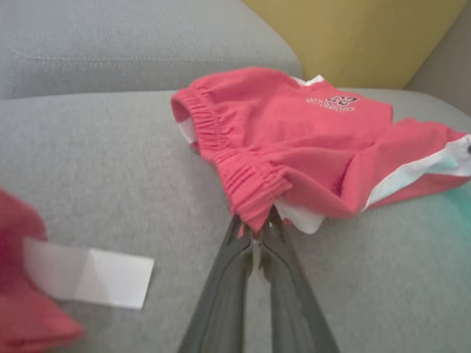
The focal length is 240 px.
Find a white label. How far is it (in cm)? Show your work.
Location: (88, 276)
Endpoints: (81, 301), (89, 249)
Span in pixels = √((89 − 81)² + (301 − 249)²) = 53 px
Real span ≈ 2.5 cm
Distance from the camera = focal length × real span / span in pixels = 240 × 2.5 / 53 = 11.3 cm
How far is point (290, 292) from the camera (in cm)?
6.6
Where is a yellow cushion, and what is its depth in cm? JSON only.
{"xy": [358, 39], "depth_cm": 49.1}
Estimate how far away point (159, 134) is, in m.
0.20
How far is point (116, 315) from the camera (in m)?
0.11
